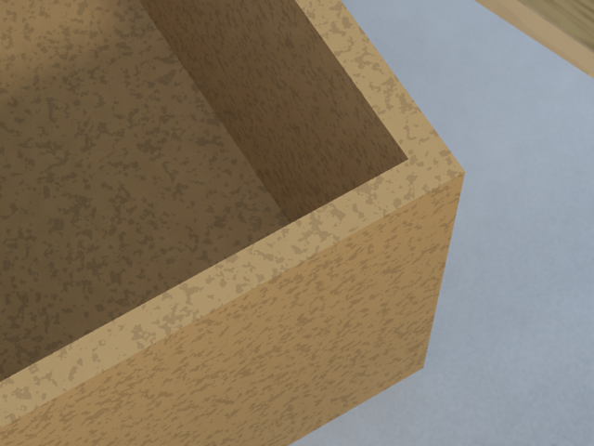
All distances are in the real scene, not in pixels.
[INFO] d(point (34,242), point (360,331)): 11.5 centimeters
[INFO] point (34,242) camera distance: 59.4 centimeters
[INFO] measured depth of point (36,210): 59.8 centimeters
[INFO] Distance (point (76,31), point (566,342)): 17.3 centimeters
